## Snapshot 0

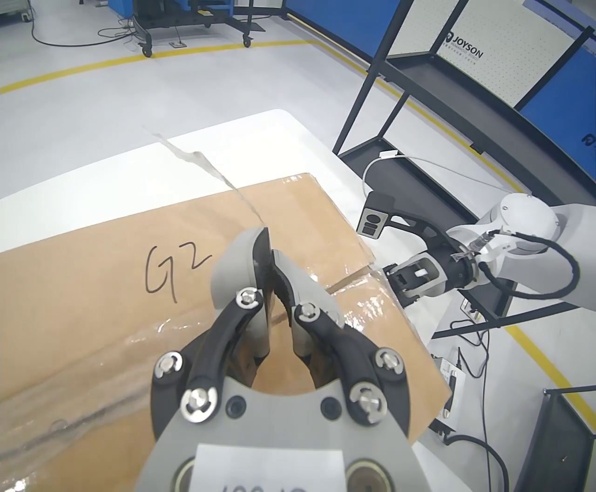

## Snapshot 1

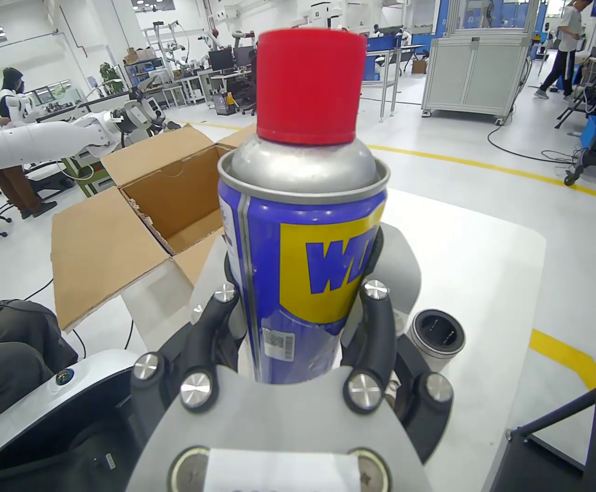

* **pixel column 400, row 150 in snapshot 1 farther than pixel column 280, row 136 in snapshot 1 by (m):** 2.08
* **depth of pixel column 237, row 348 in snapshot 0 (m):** 0.08
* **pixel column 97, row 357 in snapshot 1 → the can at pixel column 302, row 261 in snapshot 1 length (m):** 0.85
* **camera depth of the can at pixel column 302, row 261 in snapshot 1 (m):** 0.07
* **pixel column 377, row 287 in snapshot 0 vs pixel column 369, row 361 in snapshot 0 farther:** pixel column 377, row 287 in snapshot 0
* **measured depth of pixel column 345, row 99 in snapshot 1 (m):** 0.06
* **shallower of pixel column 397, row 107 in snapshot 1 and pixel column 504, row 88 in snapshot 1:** pixel column 504, row 88 in snapshot 1
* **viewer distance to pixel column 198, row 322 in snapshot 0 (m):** 0.14
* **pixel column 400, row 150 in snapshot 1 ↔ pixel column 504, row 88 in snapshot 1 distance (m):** 1.58
